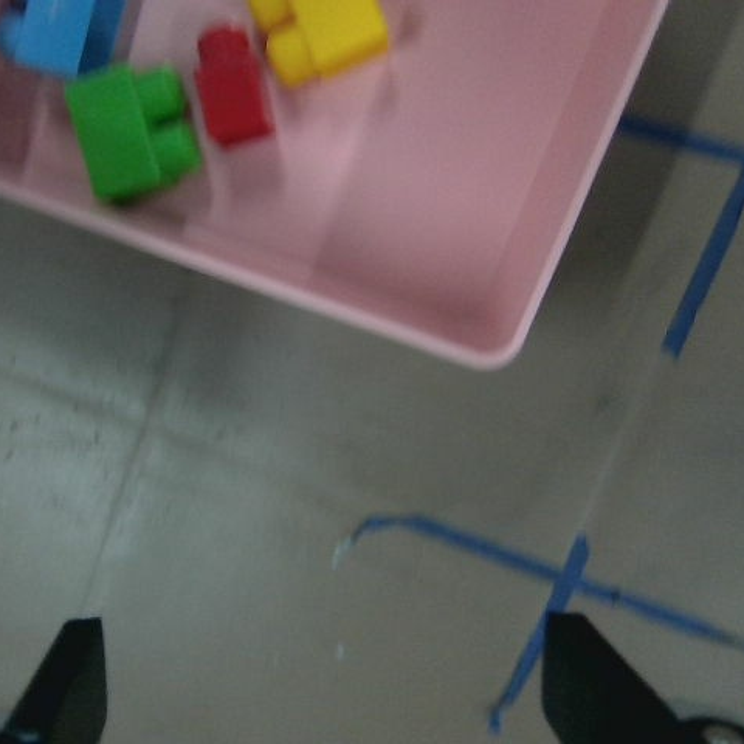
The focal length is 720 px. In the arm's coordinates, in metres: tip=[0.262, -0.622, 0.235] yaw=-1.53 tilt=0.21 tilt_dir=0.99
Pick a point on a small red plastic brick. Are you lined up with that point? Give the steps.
Small red plastic brick: at (230, 81)
Going straight down, the gripper lands at: (366, 477)
Error right in the picture ≈ -0.059 m
Error up in the picture ≈ 0.205 m
Picture right, in the arm's axes = (cos(yaw), sin(yaw)) = (cos(-1.53), sin(-1.53)) = (0.041, -0.999)
Picture up, in the arm's axes = (-sin(yaw), cos(yaw)) = (0.999, 0.041)
Move = error right × picture right + error up × picture up = -0.059 × (0.041, -0.999) + 0.205 × (0.999, 0.041) = (0.202, 0.067) m
Target = tip + move = (0.262, -0.622) + (0.202, 0.067) = (0.464, -0.555) m
Distance to move = √(0.202² + 0.067²) = 0.213 m
Lined up (within 0.02 m)? 0.213 ≥ 0.02, so no
